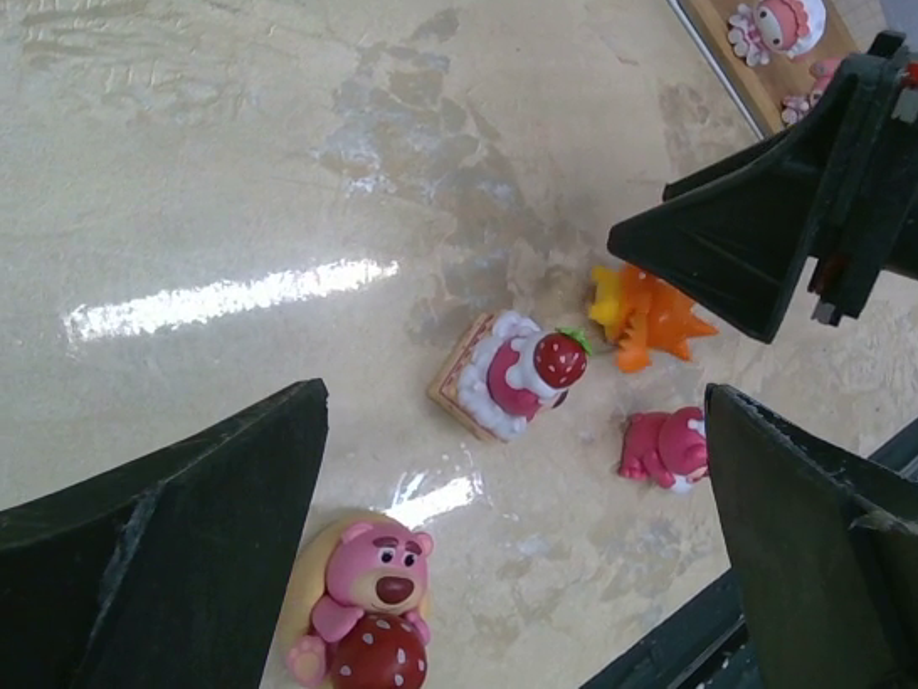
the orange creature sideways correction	right 6 cm
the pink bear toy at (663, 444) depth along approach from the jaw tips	8 cm
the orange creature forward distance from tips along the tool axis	13 cm
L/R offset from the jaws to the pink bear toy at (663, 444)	right 7 cm
